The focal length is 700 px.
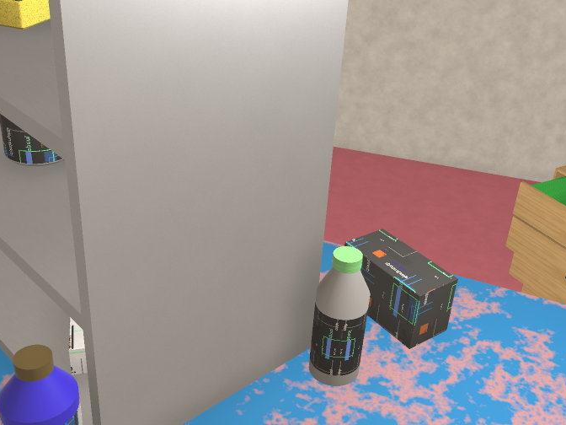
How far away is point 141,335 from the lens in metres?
0.606

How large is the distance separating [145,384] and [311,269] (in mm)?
209

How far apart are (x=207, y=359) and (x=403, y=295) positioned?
245 millimetres

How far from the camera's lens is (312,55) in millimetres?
610

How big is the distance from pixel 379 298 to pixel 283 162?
27.1cm

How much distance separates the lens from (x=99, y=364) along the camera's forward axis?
58.6cm

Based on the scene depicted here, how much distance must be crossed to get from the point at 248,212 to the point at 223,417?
221 millimetres

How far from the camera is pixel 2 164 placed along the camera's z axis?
790mm

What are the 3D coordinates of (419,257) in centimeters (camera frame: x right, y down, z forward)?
(16.6, 5.5, 84.3)

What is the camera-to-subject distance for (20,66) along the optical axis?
0.621 m

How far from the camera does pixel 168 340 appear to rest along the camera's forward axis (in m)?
0.632

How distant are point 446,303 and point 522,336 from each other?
11.4 centimetres

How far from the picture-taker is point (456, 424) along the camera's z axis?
2.348ft

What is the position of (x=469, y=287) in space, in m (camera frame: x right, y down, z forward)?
(0.251, 0.101, 0.929)

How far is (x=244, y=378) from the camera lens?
74.0 centimetres

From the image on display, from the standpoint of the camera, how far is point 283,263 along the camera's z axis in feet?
2.311

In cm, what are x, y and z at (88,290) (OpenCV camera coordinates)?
(-14.9, 6.0, 54.6)

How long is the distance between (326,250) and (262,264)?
32.0cm
